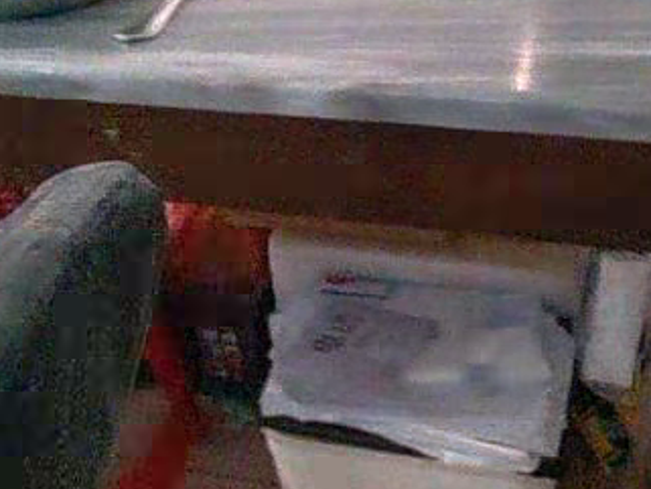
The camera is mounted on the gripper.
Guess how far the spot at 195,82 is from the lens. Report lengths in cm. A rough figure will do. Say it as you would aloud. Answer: Forty centimetres.
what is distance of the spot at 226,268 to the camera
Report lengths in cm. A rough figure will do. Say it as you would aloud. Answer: One hundred eleven centimetres.
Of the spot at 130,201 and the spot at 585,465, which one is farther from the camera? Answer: The spot at 585,465.
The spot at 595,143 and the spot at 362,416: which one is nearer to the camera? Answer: The spot at 595,143.
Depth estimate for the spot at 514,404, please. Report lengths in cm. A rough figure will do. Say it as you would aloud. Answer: Eighty-one centimetres.
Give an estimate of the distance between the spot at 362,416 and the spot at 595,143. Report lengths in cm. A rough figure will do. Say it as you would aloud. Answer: Fifty-one centimetres.
